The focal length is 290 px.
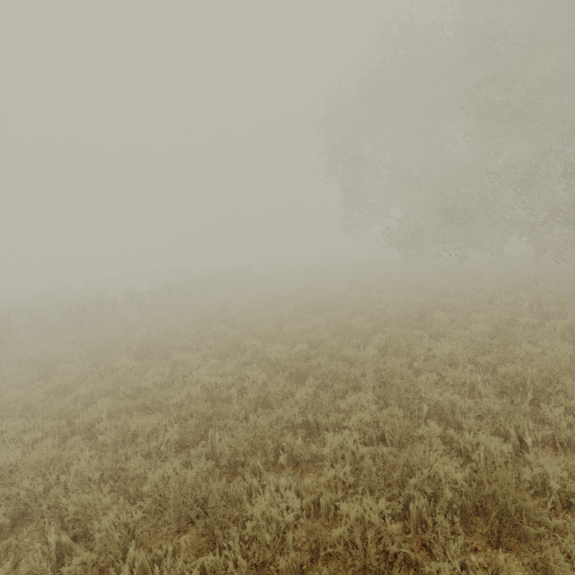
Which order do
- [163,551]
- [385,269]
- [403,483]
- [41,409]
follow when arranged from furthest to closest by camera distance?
[385,269]
[41,409]
[403,483]
[163,551]

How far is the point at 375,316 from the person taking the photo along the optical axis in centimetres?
1058

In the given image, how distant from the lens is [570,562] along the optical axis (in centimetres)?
286

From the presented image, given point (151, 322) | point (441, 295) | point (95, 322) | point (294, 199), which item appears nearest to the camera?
point (441, 295)

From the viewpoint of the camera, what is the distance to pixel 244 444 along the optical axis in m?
4.30

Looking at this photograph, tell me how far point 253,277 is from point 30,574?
25947 millimetres

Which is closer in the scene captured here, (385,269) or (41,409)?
(41,409)

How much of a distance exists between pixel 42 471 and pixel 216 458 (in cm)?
259

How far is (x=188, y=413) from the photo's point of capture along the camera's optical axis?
571 cm

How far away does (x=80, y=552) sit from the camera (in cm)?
305

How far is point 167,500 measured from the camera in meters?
3.99

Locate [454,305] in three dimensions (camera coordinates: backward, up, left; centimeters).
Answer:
(-1169, -71, -678)

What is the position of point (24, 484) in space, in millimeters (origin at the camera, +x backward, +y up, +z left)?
(-3961, -2717, 3621)

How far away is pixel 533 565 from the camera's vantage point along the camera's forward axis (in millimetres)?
2709

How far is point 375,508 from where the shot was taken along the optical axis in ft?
9.91

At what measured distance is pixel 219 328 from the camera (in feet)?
36.9

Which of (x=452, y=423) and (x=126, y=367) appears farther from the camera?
(x=126, y=367)

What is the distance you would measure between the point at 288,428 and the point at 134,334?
29.7ft

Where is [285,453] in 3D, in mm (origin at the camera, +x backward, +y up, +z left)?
(-4375, -2522, 34)

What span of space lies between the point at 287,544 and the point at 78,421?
5082 millimetres

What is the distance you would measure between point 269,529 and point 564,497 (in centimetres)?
336

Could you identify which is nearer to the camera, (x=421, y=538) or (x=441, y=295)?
(x=421, y=538)
